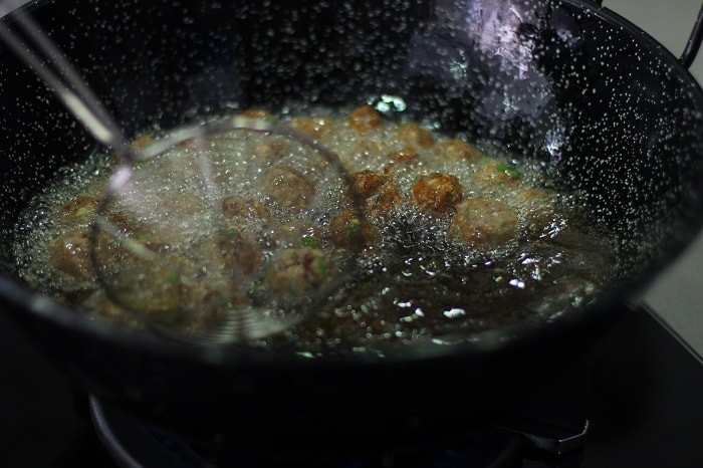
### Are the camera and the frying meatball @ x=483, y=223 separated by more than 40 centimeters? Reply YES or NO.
YES

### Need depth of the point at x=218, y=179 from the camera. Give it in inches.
23.2 inches

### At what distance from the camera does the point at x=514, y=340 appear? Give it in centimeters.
37.5 centimeters

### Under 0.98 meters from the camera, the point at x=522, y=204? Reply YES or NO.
YES

